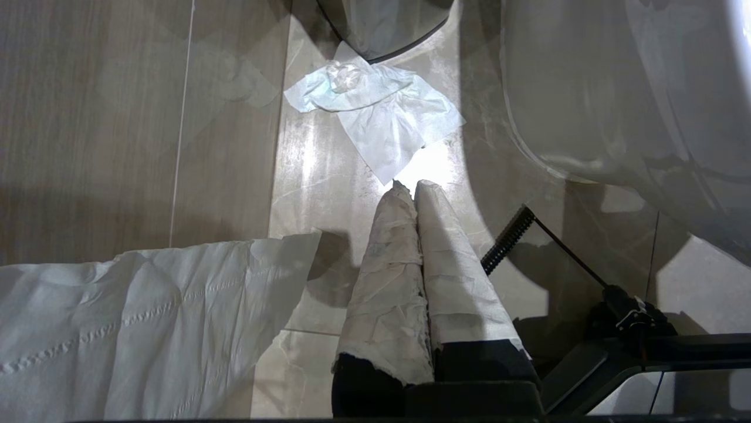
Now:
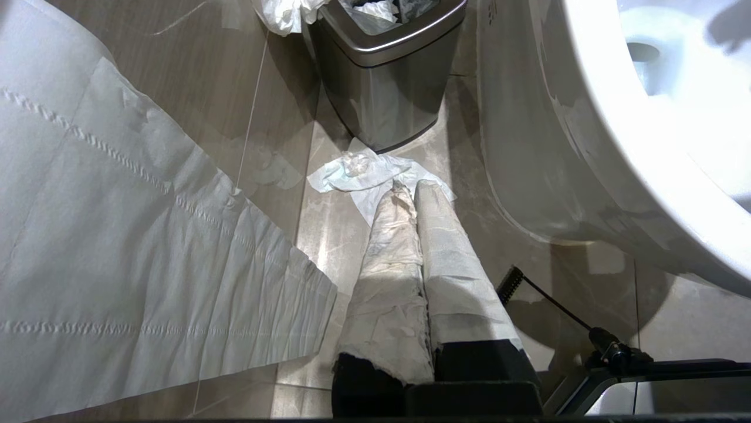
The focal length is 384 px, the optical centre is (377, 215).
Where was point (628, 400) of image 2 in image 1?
[648, 391]
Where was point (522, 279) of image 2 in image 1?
[532, 222]
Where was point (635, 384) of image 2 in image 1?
[660, 374]
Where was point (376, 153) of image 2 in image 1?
[370, 62]
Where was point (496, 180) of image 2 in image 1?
[515, 103]
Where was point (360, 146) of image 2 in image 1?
[349, 54]
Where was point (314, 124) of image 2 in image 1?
[291, 20]
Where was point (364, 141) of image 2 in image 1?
[354, 46]
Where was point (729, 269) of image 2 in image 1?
out of view
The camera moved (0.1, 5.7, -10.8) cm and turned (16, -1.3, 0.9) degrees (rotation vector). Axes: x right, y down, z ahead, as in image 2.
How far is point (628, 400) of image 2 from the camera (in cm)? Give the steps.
Match in image 1: (648, 391)
Lens distortion: small
Corrected for the turn = (648, 391) rotated by (-16, 1.3, -0.9) degrees = (721, 544)
Shift in y = 544 - 400 = 144 px
Pixels from centre = 544 - 215 = 329 px
Depth = (focal length * move down - pixels from centre * move ahead) / shift = (384 * 5.7 - 329 * (-10.8)) / 144 = (2188.8 - (-3553.2)) / 144 = 5742 / 144 = 39.9 cm
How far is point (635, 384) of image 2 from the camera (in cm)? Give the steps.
Match in image 1: (660, 374)
Lens distortion: small
Corrected for the turn = (660, 374) rotated by (-16, 1.3, -0.9) degrees = (731, 519)
Shift in y = 519 - 384 = 135 px
Pixels from centre = 519 - 215 = 304 px
Depth = (focal length * move down - pixels from centre * move ahead) / shift = (384 * 5.7 - 304 * (-10.8)) / 135 = (2188.8 - (-3283.2)) / 135 = 5472 / 135 = 40.5 cm
